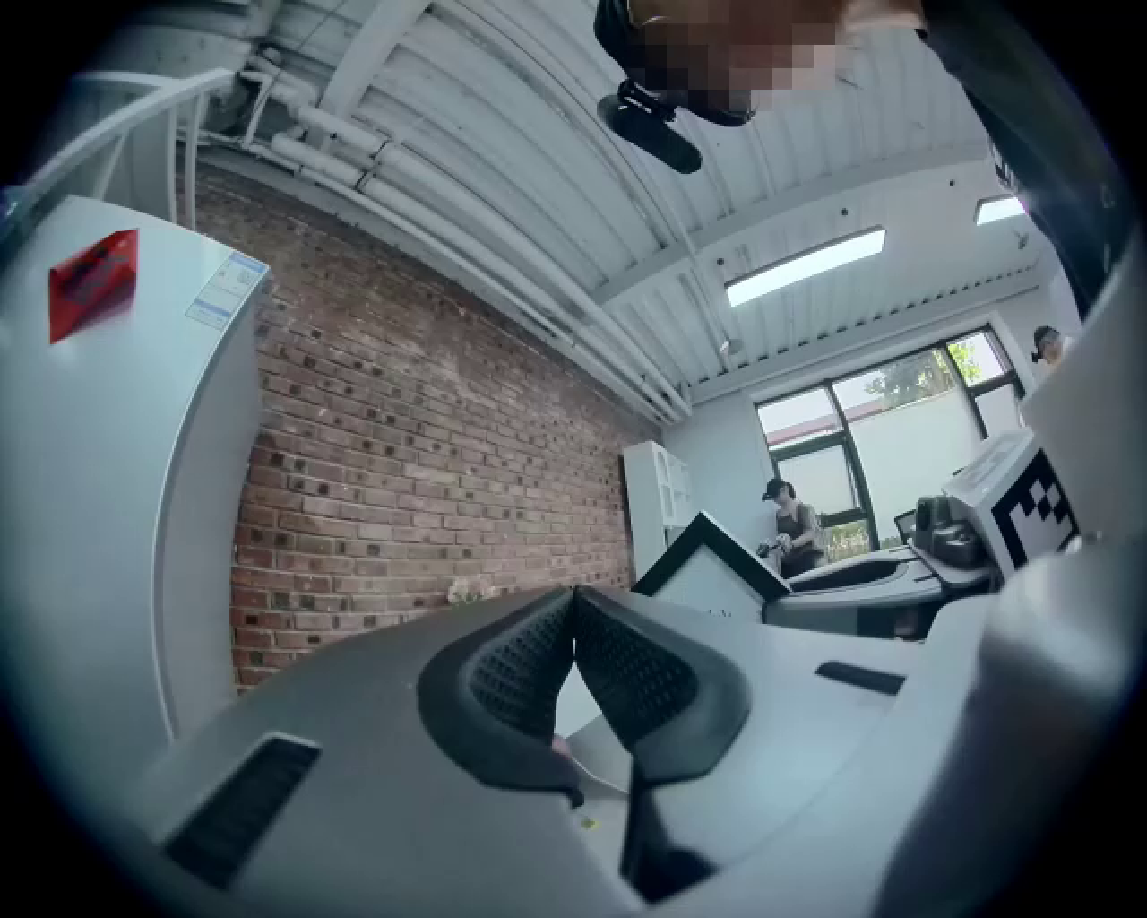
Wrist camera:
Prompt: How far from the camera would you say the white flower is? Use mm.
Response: 892 millimetres

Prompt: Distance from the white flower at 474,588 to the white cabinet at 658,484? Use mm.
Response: 1510 millimetres

